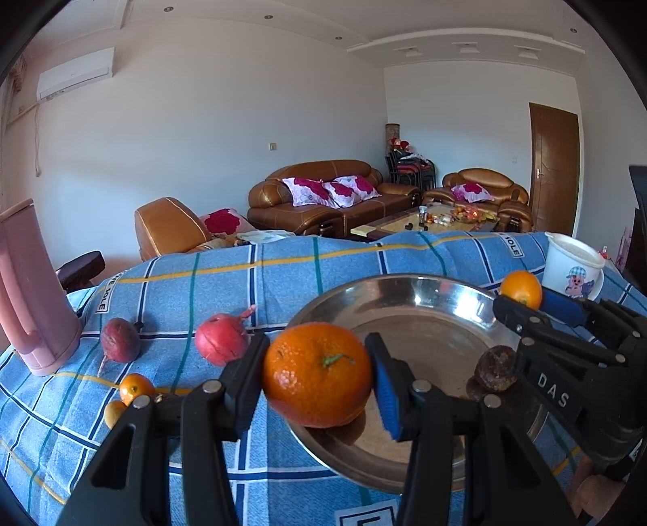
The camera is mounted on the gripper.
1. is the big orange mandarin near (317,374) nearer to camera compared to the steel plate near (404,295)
yes
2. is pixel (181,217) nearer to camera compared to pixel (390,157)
yes
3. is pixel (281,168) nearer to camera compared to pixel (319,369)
no
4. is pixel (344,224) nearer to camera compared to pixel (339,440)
no
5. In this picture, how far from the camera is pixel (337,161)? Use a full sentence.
The depth of pixel (337,161) is 300.6 cm.
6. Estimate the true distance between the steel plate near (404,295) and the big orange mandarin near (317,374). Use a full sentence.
Between the steel plate near (404,295) and the big orange mandarin near (317,374), the distance is 20.7 cm.
